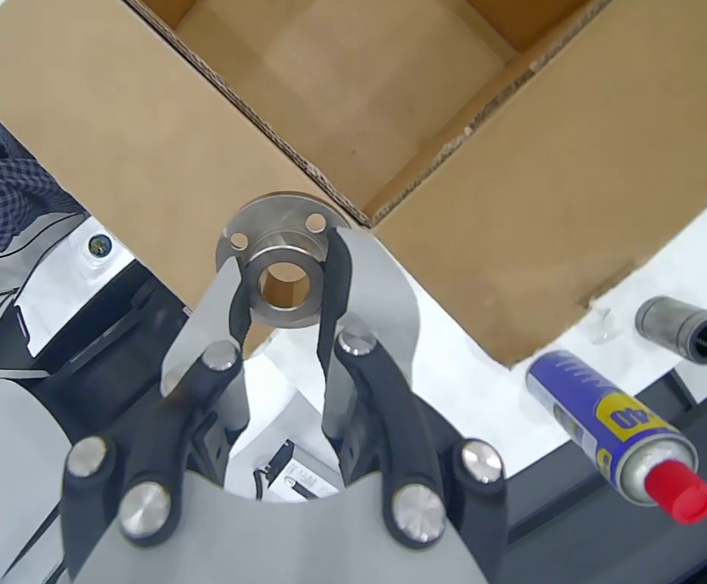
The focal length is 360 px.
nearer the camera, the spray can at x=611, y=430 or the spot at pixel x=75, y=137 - The spot at pixel x=75, y=137.
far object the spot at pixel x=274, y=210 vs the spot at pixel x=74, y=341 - The spot at pixel x=74, y=341.
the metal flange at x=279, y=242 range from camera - 12.4 centimeters.
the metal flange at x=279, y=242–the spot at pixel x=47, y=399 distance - 74.9 centimeters.
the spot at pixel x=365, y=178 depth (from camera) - 38.8 centimeters.
